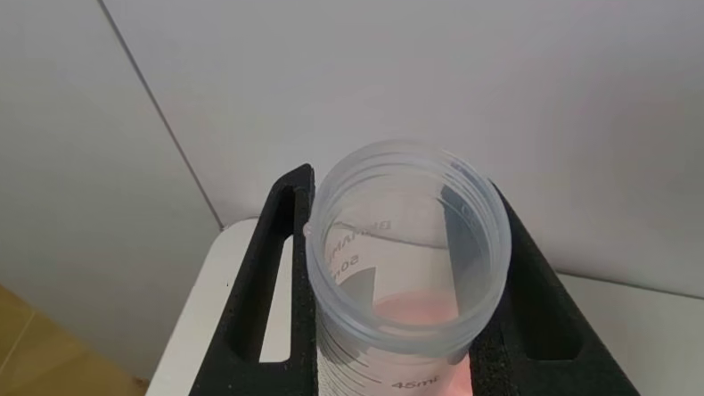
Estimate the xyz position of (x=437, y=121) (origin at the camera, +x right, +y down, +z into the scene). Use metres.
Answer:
(0.041, -0.037, 0.282)

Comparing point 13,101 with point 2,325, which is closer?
point 13,101

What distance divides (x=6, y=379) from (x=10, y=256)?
0.686m

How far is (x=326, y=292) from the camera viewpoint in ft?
0.290

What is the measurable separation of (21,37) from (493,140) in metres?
0.255

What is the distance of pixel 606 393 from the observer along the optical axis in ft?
0.240

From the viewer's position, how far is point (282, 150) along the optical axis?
0.337 metres

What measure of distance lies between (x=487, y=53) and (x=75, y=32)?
207 millimetres

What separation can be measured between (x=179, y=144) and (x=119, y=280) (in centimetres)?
33.2

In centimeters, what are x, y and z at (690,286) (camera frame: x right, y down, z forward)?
(20.1, 5.3, 34.5)

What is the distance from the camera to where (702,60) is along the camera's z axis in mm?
216

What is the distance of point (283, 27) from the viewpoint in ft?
0.837

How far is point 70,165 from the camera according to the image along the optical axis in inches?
16.46

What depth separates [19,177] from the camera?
0.458 m

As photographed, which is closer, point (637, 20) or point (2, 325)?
point (637, 20)

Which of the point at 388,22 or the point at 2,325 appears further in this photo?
the point at 2,325

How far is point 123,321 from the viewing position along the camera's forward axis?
0.770 m
